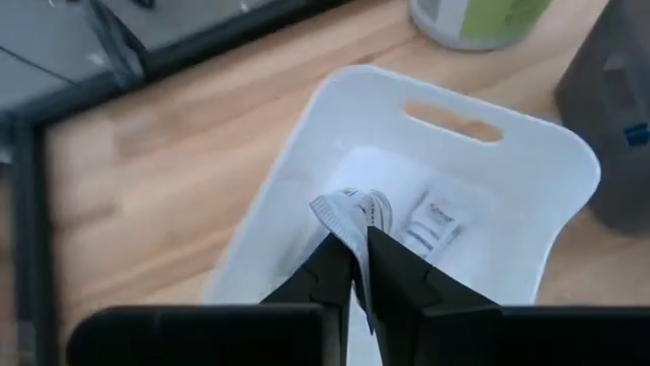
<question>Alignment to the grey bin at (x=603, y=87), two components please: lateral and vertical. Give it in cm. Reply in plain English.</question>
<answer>14.6 cm right and 4.5 cm up in the end effector's frame.</answer>
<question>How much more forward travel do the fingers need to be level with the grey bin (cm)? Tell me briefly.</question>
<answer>The grey bin is 9.6 cm ahead.</answer>
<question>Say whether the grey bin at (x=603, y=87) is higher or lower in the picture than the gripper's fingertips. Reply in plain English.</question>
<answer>The grey bin at (x=603, y=87) is higher in the picture.</answer>
